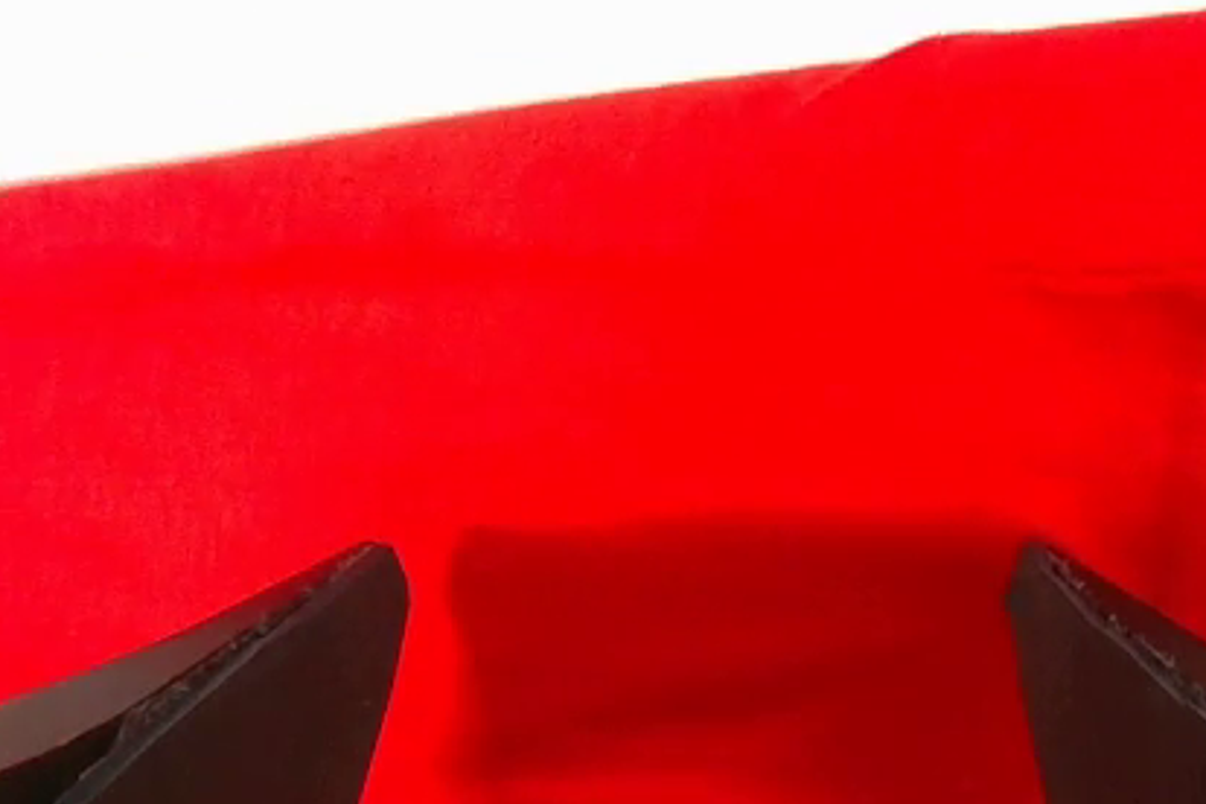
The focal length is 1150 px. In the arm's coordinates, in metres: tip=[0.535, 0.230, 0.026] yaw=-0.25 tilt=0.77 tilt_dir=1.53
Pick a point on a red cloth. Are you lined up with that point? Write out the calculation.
Red cloth: at (697, 403)
Going straight down, the gripper lands at: (707, 575)
Error right in the image ≈ -0.001 m
Error up in the image ≈ 0.023 m
Image right, in the arm's axes = (cos(yaw), sin(yaw)) = (cos(-0.25), sin(-0.25)) = (0.969, -0.247)
Image up, in the arm's axes = (-sin(yaw), cos(yaw)) = (0.247, 0.969)
Move = error right · image right + error up · image up = -0.001 · (0.969, -0.247) + 0.023 · (0.247, 0.969) = (0.005, 0.023) m
New position = tip + move = (0.535, 0.230) + (0.005, 0.023) = (0.540, 0.253) m
Distance to move = √(0.005² + 0.023²) = 0.024 m
Lined up (within 0.02 m)? 0.024 ≥ 0.02, so no
